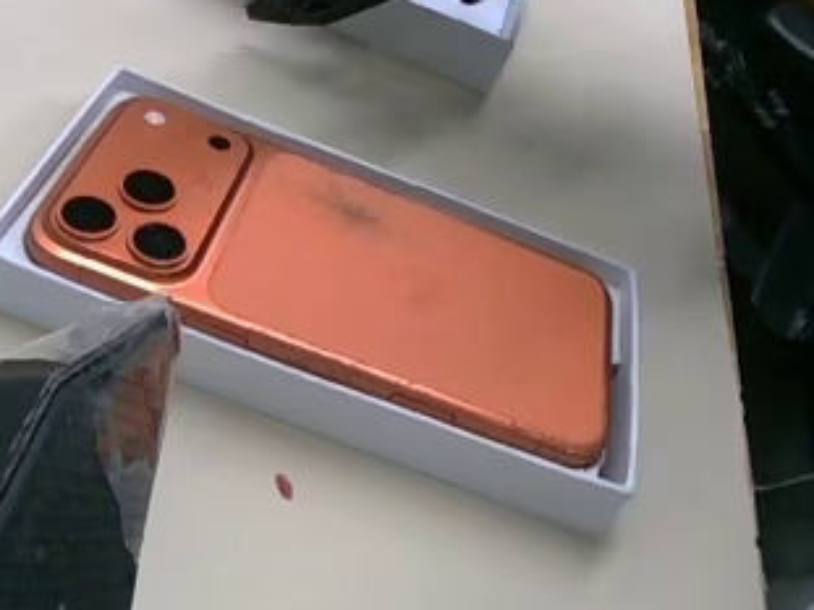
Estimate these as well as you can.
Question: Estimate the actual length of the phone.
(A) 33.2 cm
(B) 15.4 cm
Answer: B

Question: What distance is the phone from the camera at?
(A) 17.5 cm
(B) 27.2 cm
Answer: B

